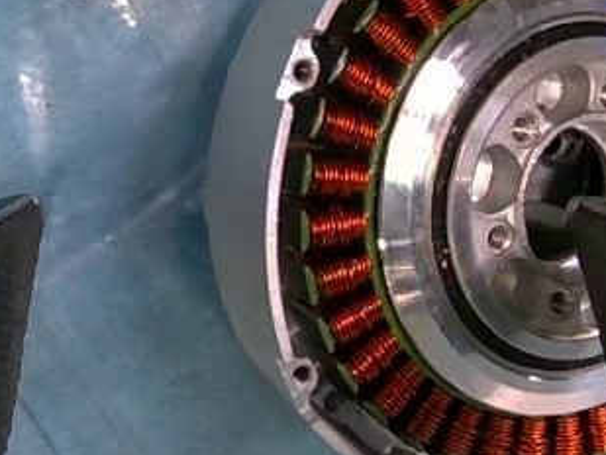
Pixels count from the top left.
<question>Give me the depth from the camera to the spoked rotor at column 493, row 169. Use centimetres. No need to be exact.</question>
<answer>10</answer>
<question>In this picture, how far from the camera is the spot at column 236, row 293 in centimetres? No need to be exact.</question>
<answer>10</answer>
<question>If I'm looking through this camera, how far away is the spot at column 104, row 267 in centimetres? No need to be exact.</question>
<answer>11</answer>
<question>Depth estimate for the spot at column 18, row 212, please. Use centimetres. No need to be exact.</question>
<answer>8</answer>
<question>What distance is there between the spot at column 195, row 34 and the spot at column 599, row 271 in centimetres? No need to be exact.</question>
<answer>6</answer>
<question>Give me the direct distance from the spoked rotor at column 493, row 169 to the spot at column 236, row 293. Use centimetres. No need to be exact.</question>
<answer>4</answer>
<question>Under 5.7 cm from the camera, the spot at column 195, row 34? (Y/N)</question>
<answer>N</answer>
